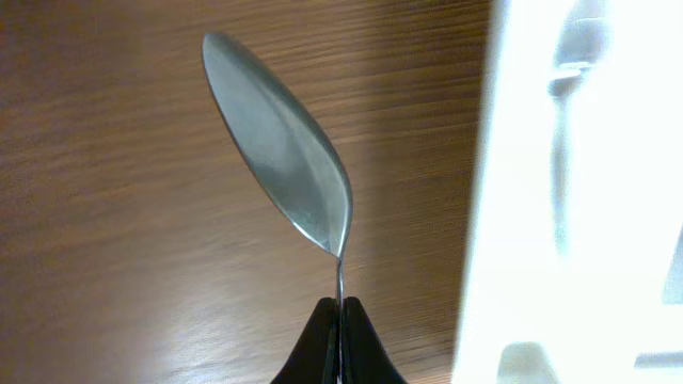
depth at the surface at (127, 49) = 16.4cm
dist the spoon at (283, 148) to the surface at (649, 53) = 20.6cm
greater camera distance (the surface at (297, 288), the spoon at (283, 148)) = the surface at (297, 288)
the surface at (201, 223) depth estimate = 19.6cm
